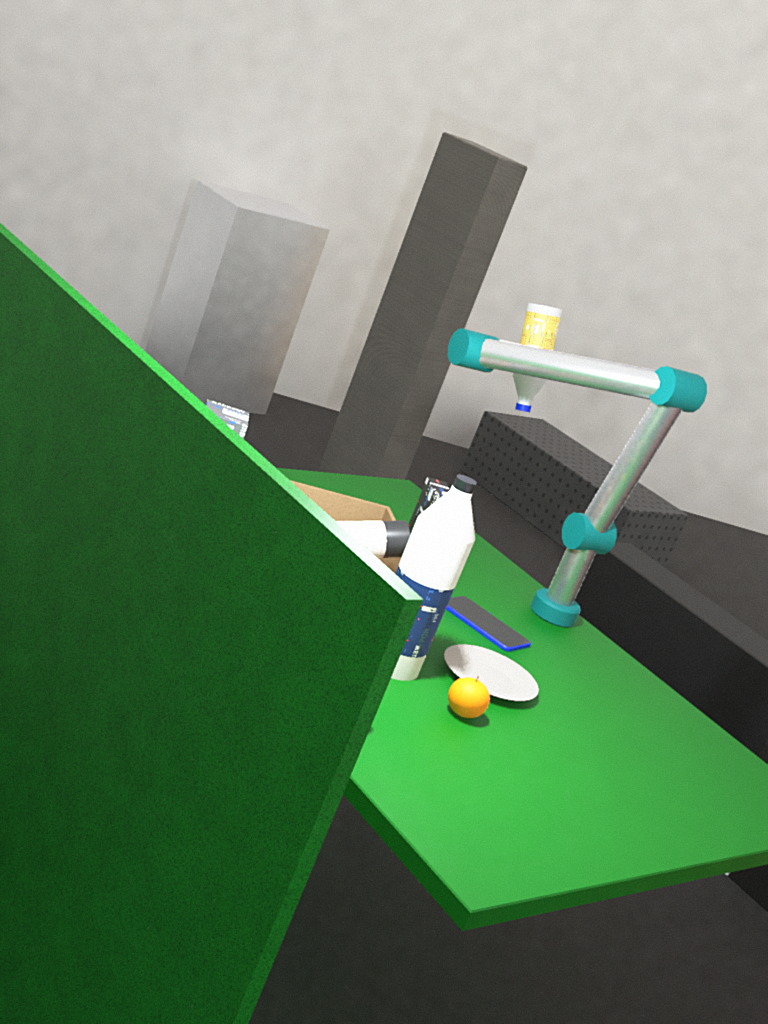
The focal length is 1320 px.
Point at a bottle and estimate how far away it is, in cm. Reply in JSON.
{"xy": [435, 568], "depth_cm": 186.6}
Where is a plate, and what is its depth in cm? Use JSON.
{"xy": [492, 671], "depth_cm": 206.4}
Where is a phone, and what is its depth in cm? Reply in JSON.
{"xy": [486, 624], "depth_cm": 221.7}
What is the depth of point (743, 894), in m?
3.059
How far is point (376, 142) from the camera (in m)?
5.089
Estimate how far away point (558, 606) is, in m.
2.339
